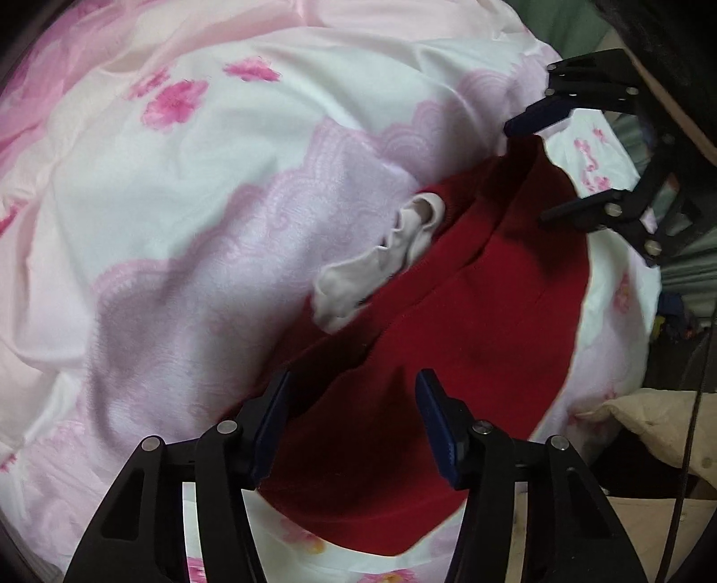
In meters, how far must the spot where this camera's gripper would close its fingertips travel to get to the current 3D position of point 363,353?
0.012

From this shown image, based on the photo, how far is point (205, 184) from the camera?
0.112 meters

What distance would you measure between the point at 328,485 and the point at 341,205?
0.496 ft

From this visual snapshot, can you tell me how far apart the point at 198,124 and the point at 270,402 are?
5.60 inches

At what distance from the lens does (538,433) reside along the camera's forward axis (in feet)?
0.802

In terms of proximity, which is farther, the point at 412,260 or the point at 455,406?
the point at 412,260

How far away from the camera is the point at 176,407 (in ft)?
0.428

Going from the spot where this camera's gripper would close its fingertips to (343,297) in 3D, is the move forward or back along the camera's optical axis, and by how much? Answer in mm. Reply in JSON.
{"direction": "forward", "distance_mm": 30}

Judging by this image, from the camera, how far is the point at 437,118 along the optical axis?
150 mm

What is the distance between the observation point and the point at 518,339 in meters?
0.156

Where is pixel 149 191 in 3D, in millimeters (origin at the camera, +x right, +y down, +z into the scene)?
(-103, -56, 99)

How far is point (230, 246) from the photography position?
0.415ft

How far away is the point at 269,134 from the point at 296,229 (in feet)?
0.182

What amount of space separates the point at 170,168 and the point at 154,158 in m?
0.014

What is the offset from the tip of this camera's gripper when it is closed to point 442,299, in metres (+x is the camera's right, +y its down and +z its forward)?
(0.046, -0.038, 0.011)

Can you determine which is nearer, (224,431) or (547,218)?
(224,431)

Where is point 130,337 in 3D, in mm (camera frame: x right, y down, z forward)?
(-110, 15, 100)

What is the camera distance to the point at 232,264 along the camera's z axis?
0.426ft

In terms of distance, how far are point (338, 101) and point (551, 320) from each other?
206 mm

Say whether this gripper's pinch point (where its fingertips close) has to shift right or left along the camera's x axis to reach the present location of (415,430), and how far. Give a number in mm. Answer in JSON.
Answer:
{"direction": "right", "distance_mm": 31}

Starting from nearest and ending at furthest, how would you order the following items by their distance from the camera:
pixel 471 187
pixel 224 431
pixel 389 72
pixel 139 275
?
pixel 224 431 → pixel 139 275 → pixel 389 72 → pixel 471 187

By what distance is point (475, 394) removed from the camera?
0.488 ft

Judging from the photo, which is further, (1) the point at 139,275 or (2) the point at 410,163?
(2) the point at 410,163

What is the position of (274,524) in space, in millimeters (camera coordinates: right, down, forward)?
(-62, 167, 154)

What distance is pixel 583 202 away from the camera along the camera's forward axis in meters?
0.093

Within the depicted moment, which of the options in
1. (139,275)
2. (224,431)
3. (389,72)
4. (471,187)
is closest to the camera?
(224,431)

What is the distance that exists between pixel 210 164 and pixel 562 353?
0.896 feet
